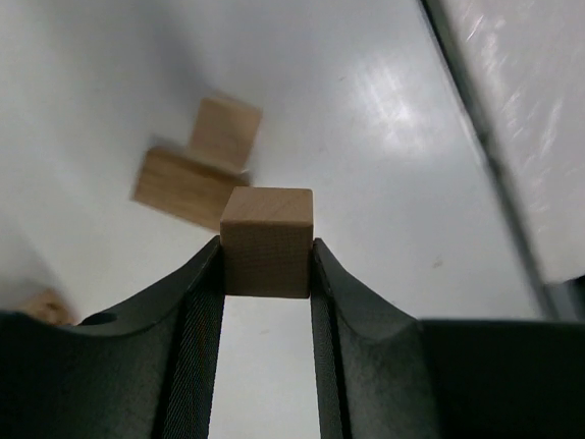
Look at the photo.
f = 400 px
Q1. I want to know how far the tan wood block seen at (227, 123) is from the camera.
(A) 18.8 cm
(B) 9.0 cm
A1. (A)

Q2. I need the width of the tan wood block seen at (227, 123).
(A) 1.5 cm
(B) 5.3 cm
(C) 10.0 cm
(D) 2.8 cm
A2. (D)

